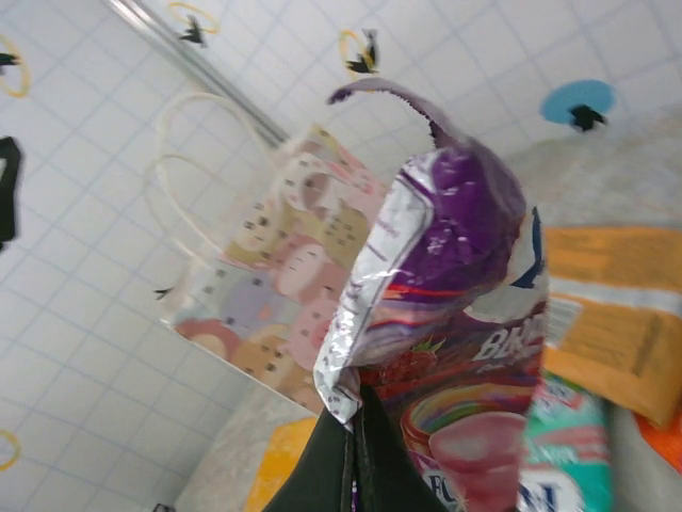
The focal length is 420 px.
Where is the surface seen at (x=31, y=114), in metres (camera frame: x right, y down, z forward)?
(-0.543, -0.245, 0.713)

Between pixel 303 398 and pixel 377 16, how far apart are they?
501 mm

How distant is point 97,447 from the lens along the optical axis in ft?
2.402

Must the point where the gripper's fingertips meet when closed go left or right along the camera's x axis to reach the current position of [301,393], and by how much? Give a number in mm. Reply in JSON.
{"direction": "left", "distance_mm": 39}

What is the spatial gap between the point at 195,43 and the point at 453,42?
530 mm

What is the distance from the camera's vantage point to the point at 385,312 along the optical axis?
0.075 metres

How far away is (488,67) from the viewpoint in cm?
54.4

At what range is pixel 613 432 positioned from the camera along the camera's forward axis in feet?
0.958

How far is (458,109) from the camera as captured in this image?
628 millimetres

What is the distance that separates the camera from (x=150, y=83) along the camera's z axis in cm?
81.4

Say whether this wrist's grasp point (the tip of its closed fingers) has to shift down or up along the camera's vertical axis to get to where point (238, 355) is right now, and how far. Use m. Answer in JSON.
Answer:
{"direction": "down", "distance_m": 0.041}

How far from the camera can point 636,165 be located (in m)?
0.424

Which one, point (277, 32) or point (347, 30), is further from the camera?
point (277, 32)

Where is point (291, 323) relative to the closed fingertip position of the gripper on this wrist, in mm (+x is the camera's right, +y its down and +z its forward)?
(-45, 19, 239)

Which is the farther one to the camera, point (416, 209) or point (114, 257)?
point (114, 257)

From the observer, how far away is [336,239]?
34.9 centimetres

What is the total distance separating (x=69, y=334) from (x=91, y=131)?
1.205ft

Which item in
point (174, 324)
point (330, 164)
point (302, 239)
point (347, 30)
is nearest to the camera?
point (174, 324)

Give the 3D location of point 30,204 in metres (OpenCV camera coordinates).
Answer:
(-0.539, -0.090, 0.706)

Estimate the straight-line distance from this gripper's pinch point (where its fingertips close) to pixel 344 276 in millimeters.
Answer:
259

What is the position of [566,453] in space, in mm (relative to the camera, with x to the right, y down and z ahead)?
(148, 131, 275)

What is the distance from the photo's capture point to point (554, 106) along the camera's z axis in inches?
21.36

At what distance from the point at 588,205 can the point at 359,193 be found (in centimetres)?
25.6

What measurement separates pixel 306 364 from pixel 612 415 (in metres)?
0.231

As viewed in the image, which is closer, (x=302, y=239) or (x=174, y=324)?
(x=174, y=324)

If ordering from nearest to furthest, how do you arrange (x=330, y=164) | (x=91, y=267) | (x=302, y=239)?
(x=302, y=239) → (x=330, y=164) → (x=91, y=267)

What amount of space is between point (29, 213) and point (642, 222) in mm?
875
